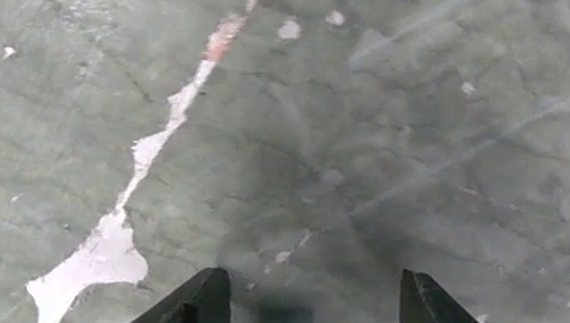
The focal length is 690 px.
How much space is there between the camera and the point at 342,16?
127 millimetres

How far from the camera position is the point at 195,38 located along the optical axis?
13.0 cm

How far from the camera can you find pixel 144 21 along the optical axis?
5.08 inches

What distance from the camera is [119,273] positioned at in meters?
0.154

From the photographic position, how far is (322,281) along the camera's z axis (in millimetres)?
154

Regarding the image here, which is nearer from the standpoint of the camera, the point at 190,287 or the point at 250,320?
the point at 190,287

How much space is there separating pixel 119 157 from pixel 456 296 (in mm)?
80

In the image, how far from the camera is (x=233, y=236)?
0.489ft

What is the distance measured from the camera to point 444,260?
150 millimetres

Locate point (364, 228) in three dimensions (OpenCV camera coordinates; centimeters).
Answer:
(1.7, 1.5, 14.7)

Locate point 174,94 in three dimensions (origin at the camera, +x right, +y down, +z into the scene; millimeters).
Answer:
(-21, -13, 135)

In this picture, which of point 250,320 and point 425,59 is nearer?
point 425,59

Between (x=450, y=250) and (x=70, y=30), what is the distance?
0.089 meters

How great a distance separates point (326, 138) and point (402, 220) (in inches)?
1.00

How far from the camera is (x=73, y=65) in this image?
133mm

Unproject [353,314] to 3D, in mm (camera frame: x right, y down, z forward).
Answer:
(16, 36, 157)

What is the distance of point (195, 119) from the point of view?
13.7cm

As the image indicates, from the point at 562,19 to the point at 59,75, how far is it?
0.095 metres

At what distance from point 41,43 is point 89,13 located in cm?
1.1

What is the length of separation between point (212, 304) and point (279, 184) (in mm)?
28

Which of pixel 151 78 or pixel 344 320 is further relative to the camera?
pixel 344 320
